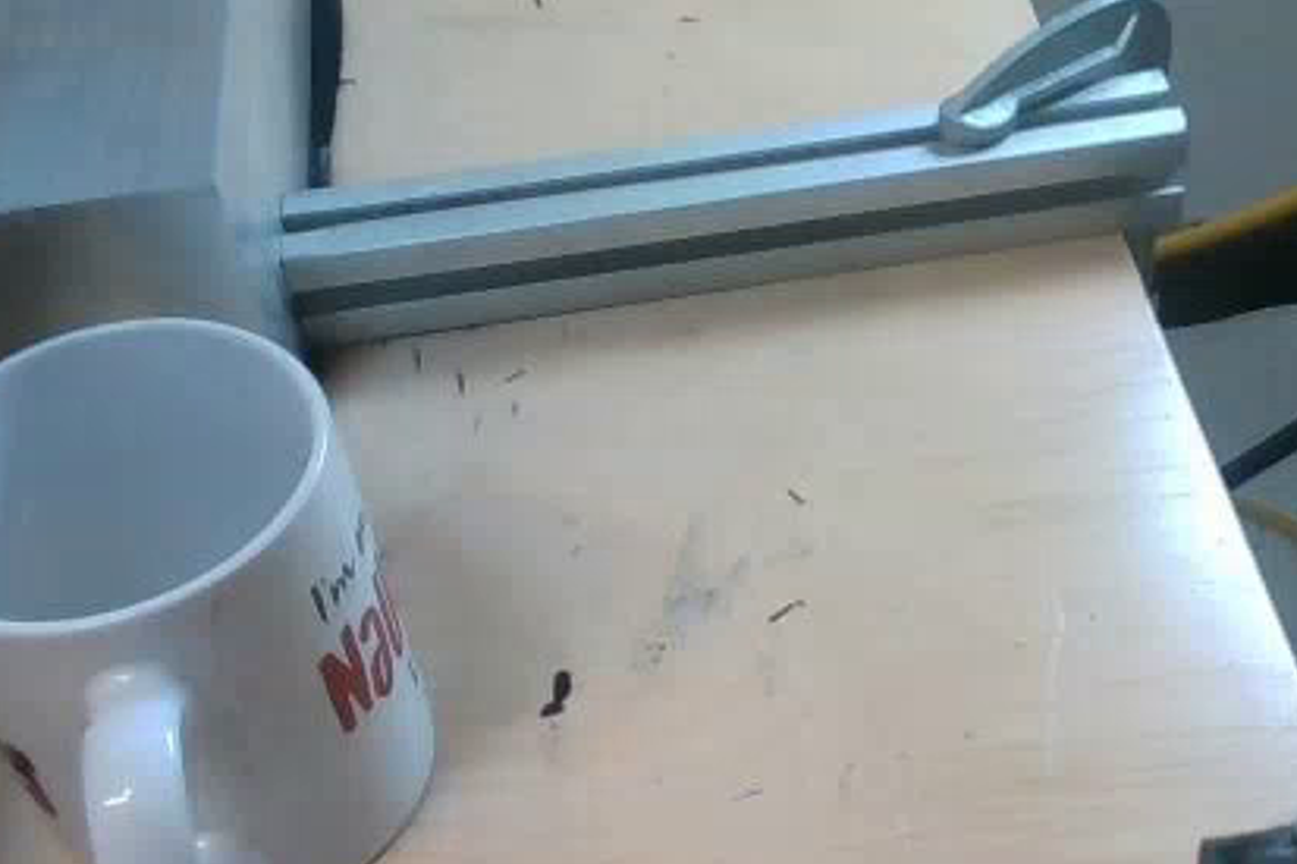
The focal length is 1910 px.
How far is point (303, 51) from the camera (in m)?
0.579
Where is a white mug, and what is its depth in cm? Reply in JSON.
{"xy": [130, 551], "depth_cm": 40.6}
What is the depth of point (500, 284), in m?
0.508
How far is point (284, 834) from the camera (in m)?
0.377
